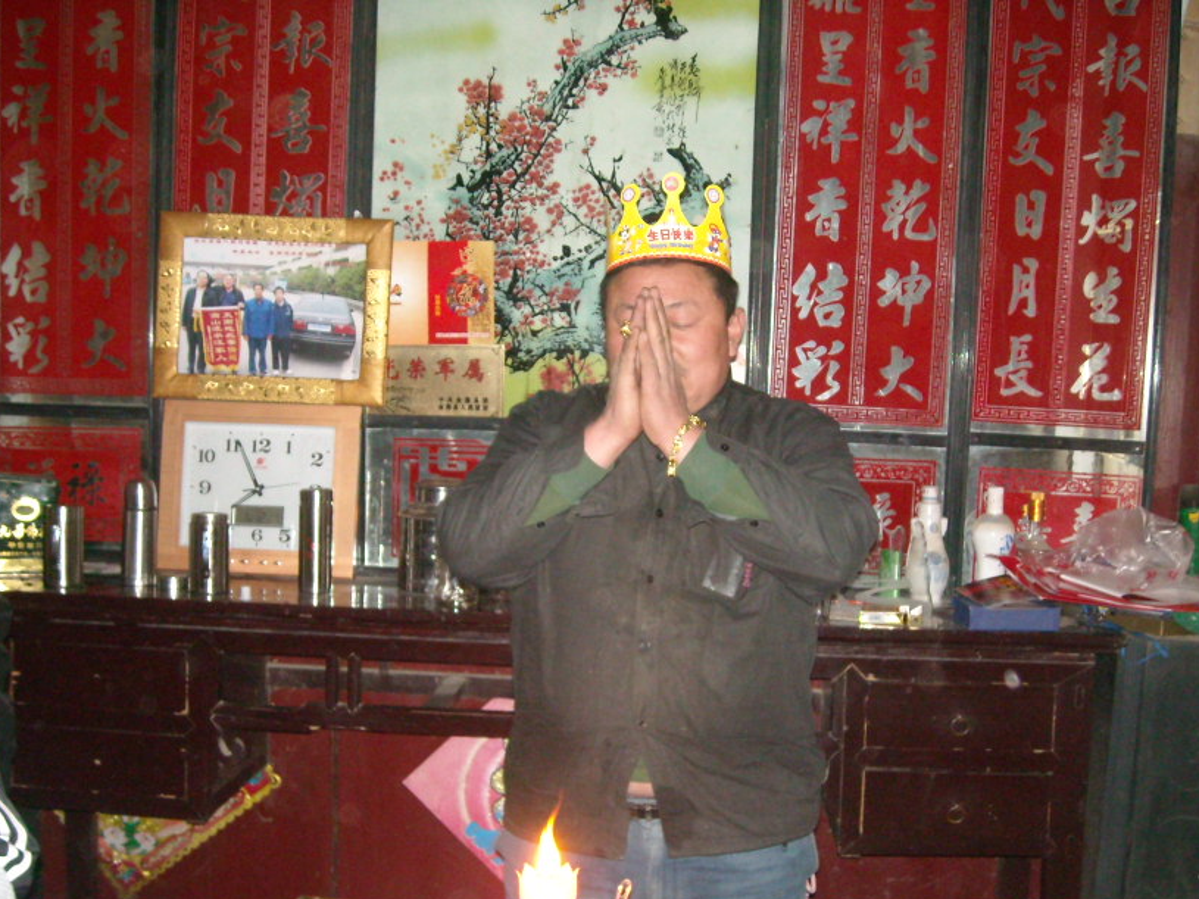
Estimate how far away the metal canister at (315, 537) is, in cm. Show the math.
Opposite edges: (315, 485), (315, 603)
True size ≈ 22.2 cm
Apparent size = 603 − 485 = 118 px
Focal length ≈ 1520 px
Distance = focal length × true size / apparent size = 1520 × 22.2 / 118 = 286.0 cm
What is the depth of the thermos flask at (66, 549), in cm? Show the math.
Opposite edges: (64, 504), (62, 594)
True size ≈ 18.2 cm
Apparent size = √((64 − 62)² + (594 − 504)²) = 90 px
Distance = focal length × true size / apparent size = 1520 × 18.2 / 90 = 307.4 cm
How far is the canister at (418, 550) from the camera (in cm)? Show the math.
Opposite edges: (421, 502), (416, 597)
True size ≈ 18.0 cm
Apparent size = √((421 − 416)² + (597 − 502)²) = 95 px
Distance = focal length × true size / apparent size = 1520 × 18.0 / 95 = 288.0 cm
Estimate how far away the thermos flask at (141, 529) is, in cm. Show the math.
Opposite edges: (141, 476), (138, 597)
True size ≈ 24.5 cm
Apparent size = √((141 − 138)² + (597 − 476)²) = 121 px
Distance = focal length × true size / apparent size = 1520 × 24.5 / 121 = 307.8 cm
